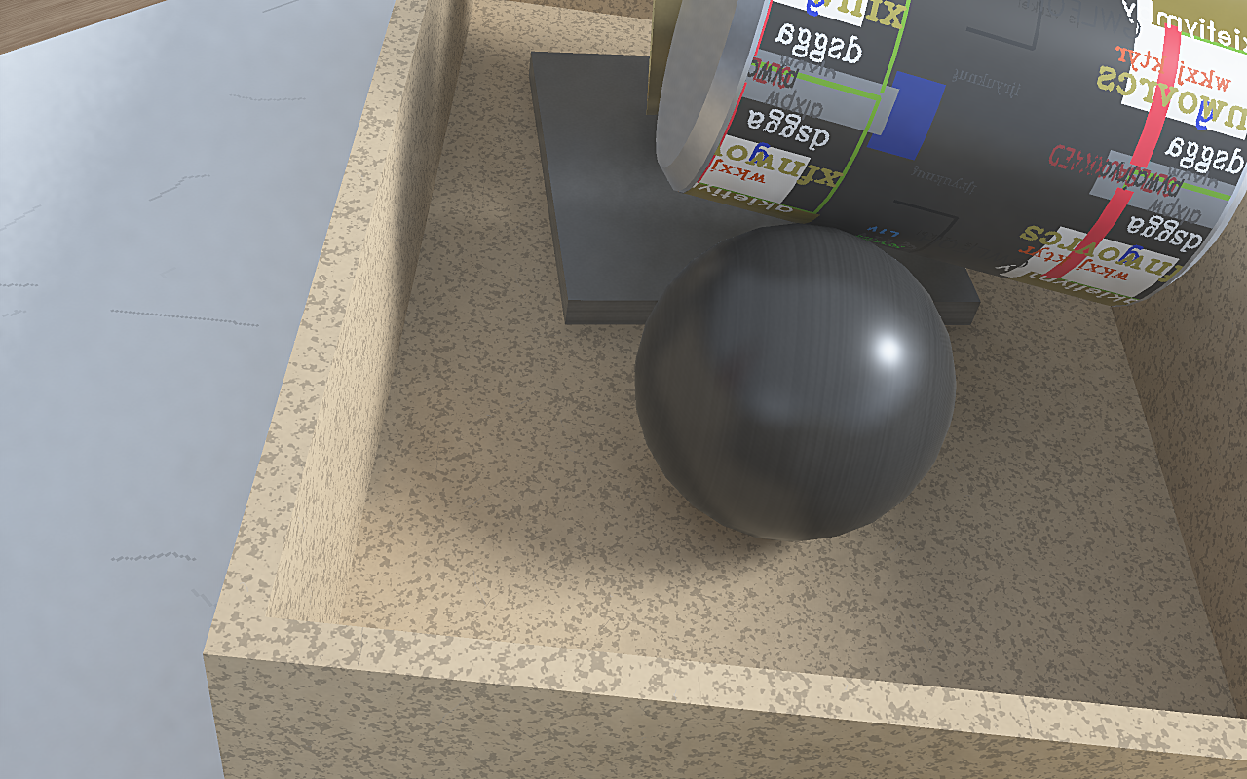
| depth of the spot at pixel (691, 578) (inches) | 11.3 |
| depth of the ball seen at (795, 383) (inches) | 9.9 |
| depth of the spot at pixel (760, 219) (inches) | 14.2 |
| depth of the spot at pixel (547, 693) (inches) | 7.3 |
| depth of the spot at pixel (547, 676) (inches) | 7.3 |
